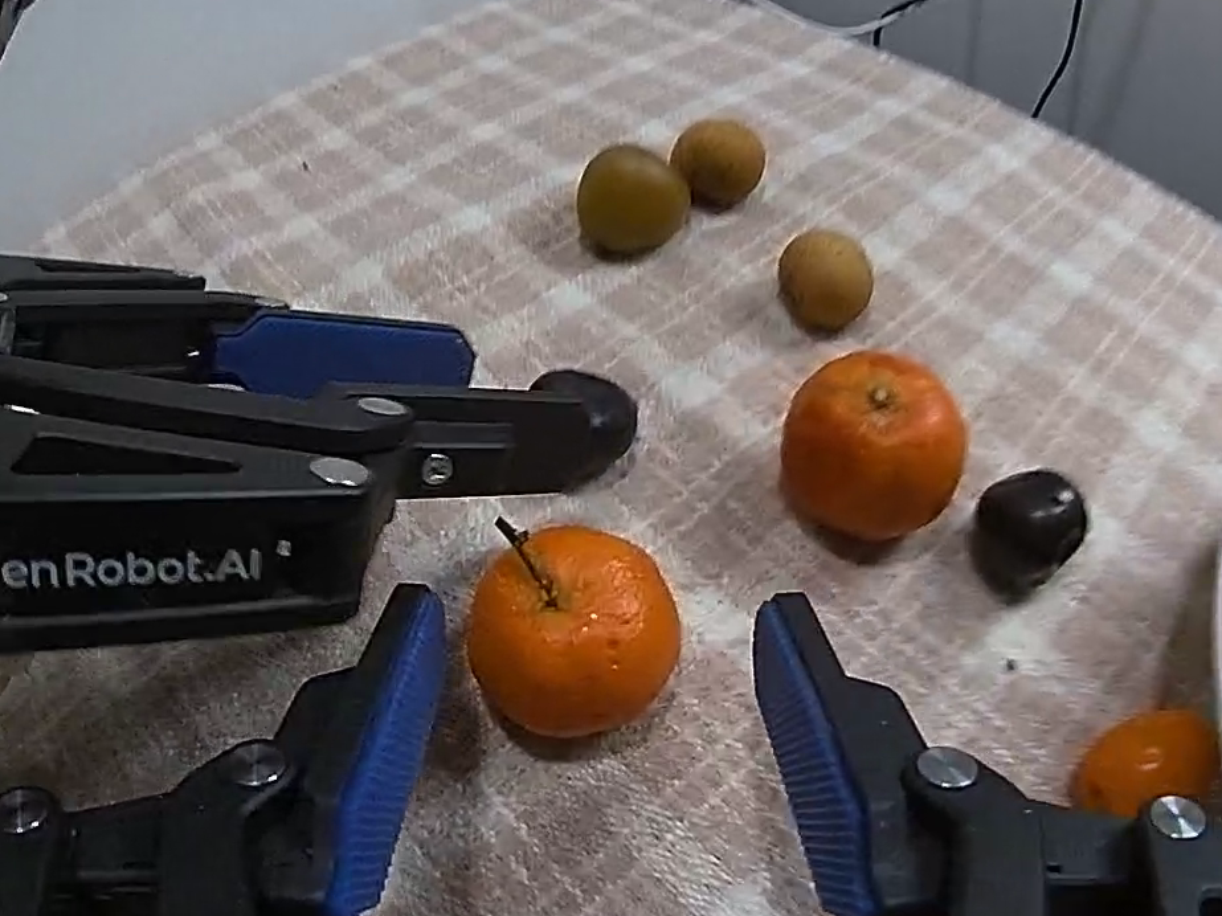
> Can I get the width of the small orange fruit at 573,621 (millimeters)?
36 mm, roughly.
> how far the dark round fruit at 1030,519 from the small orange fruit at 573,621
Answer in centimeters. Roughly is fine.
roughly 9 cm
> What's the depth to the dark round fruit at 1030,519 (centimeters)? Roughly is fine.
It's roughly 15 cm from the lens.
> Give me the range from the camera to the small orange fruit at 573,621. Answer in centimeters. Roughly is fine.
The camera is 13 cm from the small orange fruit at 573,621.
